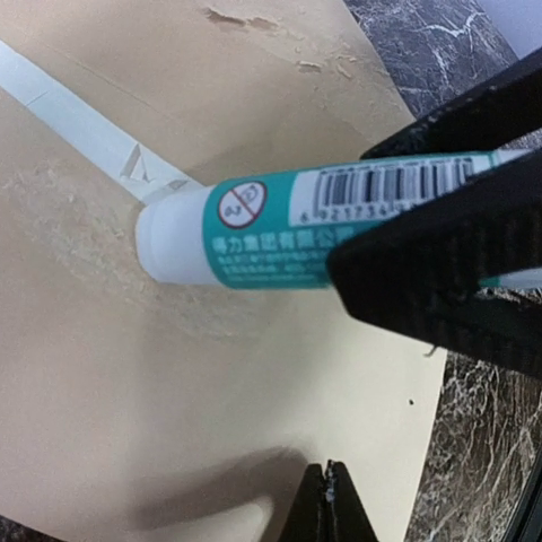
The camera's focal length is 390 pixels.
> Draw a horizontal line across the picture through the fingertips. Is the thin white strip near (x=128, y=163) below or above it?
In the picture, the thin white strip near (x=128, y=163) is above the fingertips.
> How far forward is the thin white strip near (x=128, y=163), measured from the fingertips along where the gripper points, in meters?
The thin white strip near (x=128, y=163) is 0.029 m ahead.
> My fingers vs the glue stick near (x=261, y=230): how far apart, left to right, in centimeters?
Something like 1.2 cm left.
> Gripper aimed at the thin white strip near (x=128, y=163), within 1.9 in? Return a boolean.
False
